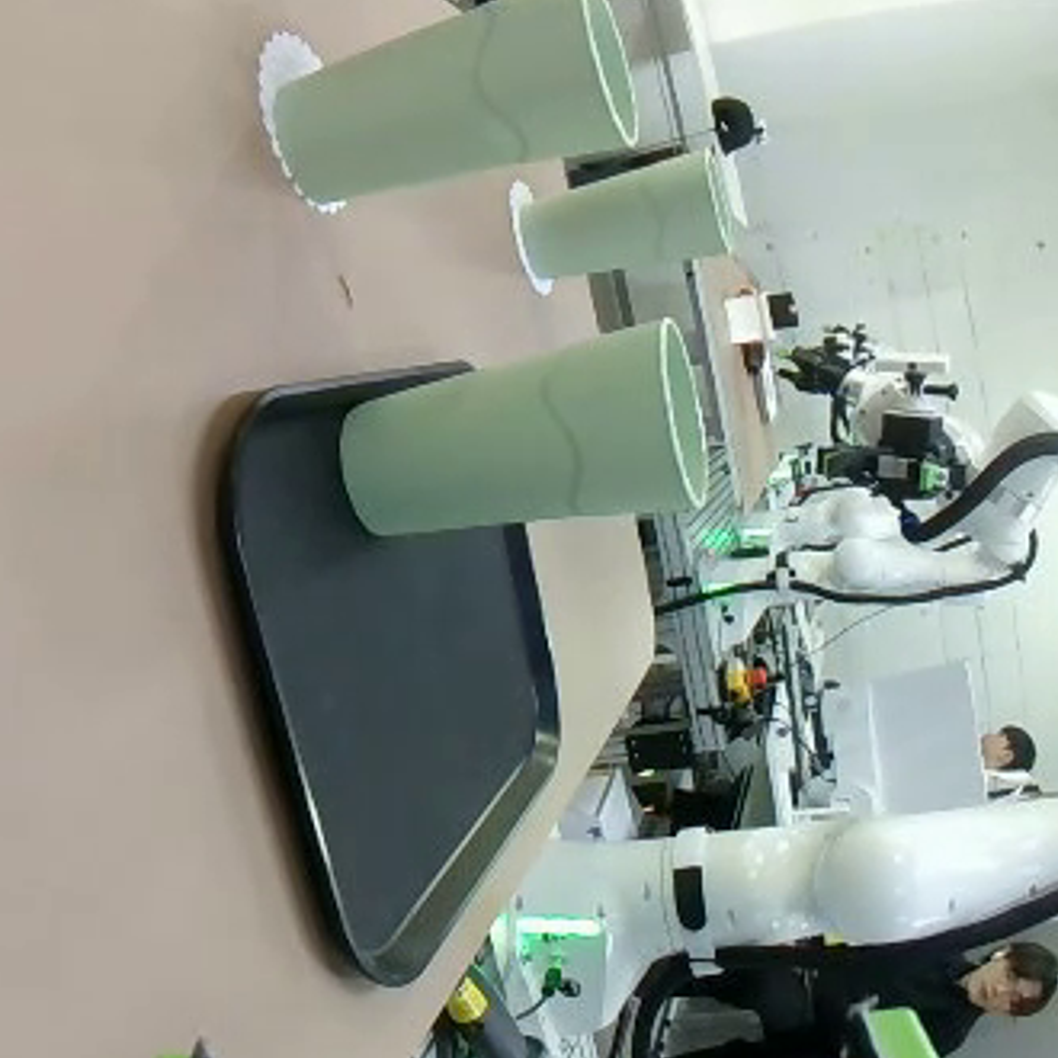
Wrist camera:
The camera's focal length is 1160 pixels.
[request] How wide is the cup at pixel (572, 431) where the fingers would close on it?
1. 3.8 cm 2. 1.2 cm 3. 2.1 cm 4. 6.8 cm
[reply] 4. 6.8 cm
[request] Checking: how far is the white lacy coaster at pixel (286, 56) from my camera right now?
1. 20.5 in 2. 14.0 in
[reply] 1. 20.5 in
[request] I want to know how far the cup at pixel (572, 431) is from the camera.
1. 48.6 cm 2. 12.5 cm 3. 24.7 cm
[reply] 1. 48.6 cm
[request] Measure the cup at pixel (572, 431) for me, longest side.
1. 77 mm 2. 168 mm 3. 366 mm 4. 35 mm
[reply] 2. 168 mm
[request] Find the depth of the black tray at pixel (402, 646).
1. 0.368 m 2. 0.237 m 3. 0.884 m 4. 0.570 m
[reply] 4. 0.570 m
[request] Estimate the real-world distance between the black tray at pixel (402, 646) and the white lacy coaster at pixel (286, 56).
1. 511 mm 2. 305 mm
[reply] 2. 305 mm
